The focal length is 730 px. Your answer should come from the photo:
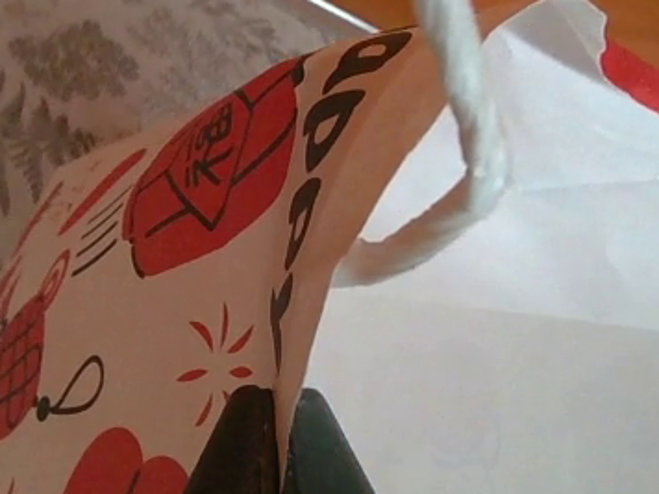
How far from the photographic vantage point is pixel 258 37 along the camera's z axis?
1.582 ft

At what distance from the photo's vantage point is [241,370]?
0.087 meters

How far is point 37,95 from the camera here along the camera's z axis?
0.379m

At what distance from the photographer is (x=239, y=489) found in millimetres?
68

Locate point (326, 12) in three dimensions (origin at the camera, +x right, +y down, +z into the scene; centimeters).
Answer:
(-0.2, -17.8, 53.5)

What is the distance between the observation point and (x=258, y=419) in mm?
82

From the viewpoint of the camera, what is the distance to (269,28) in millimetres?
490

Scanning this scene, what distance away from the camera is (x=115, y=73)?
411 millimetres

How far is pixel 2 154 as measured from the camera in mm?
359

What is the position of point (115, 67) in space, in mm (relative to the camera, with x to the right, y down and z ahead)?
(-127, -106, 411)

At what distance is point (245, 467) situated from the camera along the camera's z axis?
0.234 ft
